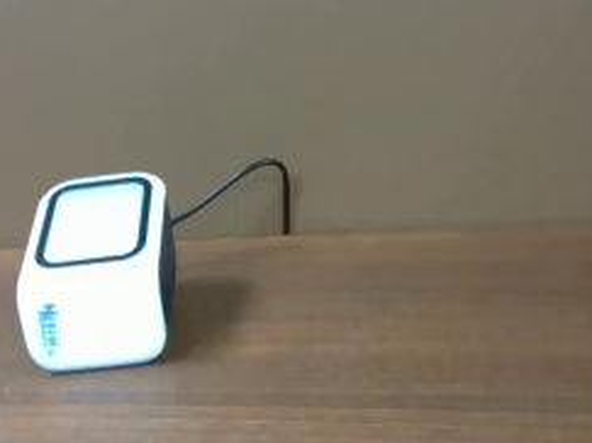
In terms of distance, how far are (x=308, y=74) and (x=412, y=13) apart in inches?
3.46

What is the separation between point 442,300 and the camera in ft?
1.719

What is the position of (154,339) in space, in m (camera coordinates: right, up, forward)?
(-0.087, -0.073, 0.488)

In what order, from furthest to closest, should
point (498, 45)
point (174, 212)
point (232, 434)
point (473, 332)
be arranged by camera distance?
point (174, 212), point (498, 45), point (473, 332), point (232, 434)

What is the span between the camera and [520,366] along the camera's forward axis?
442mm

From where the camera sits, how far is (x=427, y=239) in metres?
0.611

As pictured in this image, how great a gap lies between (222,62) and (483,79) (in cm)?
19.3

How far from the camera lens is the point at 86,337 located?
0.485 m

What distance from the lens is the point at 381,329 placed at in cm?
49.7

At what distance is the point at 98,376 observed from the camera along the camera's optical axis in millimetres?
489

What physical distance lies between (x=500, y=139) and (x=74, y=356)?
341mm

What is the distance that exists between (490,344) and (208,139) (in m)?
0.283

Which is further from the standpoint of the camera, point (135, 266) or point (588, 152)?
point (588, 152)

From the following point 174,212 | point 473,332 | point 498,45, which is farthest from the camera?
point 174,212

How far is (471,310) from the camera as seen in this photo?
19.93 inches

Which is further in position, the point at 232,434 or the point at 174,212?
the point at 174,212

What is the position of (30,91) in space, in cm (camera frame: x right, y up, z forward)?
(-21.3, 10.4, 63.8)

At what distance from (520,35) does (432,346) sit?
9.27 inches

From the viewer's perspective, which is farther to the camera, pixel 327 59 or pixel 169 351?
pixel 327 59

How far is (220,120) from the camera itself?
0.623m

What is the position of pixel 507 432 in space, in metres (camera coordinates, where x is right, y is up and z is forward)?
(0.107, -0.106, 0.392)

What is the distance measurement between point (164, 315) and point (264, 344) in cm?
6.6

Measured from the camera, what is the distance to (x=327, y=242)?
629mm
